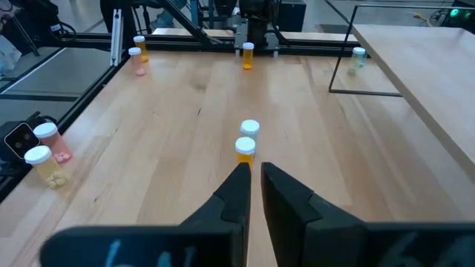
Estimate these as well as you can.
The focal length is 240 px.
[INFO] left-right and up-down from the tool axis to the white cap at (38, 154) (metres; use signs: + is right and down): (-0.26, 0.08)
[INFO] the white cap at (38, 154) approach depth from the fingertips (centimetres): 17
